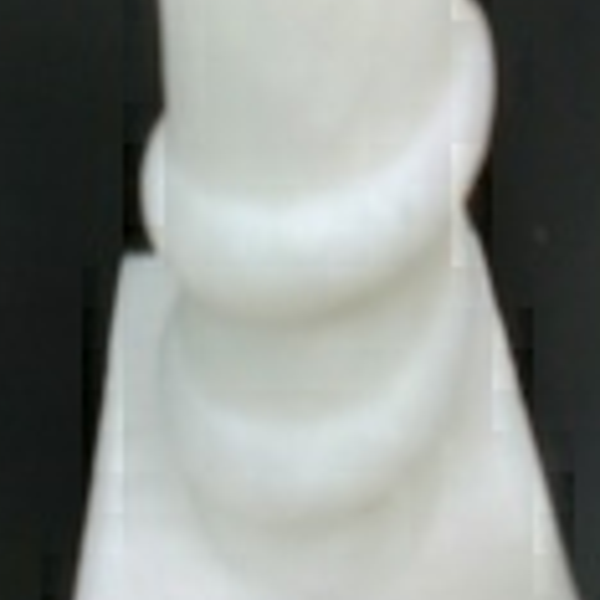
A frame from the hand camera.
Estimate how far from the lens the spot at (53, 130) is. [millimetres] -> 94 millimetres
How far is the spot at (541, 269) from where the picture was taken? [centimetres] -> 9.6 centimetres
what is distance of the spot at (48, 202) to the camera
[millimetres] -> 95 millimetres
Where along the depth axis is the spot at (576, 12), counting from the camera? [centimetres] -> 9.2 centimetres
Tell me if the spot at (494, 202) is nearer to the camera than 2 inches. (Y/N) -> N
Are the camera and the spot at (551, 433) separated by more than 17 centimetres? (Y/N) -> N
